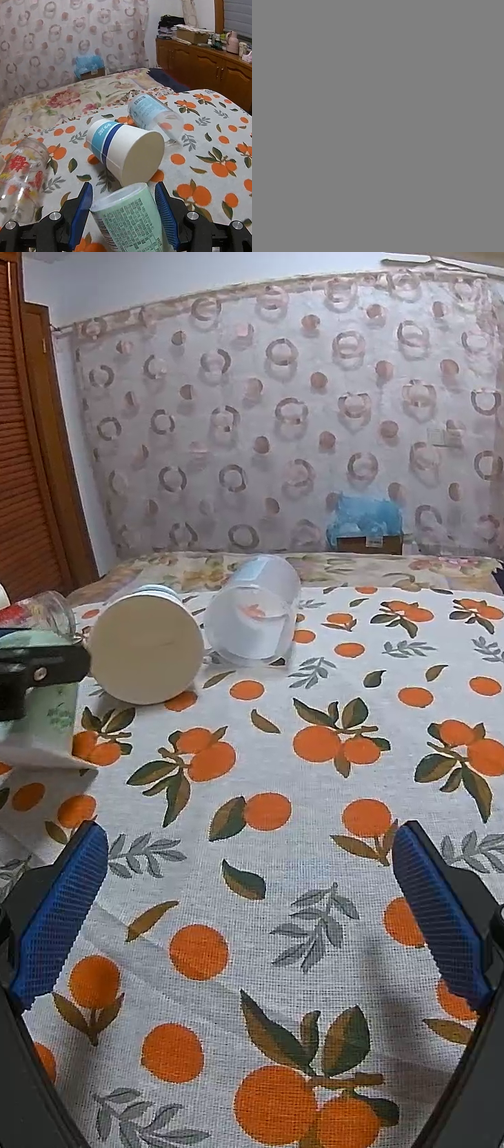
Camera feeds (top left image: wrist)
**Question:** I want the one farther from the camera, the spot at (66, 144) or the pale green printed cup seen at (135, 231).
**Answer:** The spot at (66, 144).

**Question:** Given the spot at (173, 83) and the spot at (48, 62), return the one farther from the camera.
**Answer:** The spot at (48, 62).

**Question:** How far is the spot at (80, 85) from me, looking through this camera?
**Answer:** 124.3 centimeters.

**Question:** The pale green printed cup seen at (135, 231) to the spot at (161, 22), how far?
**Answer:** 232.8 centimeters.

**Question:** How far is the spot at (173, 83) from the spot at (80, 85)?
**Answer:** 72.9 centimeters.

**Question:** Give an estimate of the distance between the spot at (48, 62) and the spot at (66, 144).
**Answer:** 186.3 centimeters.

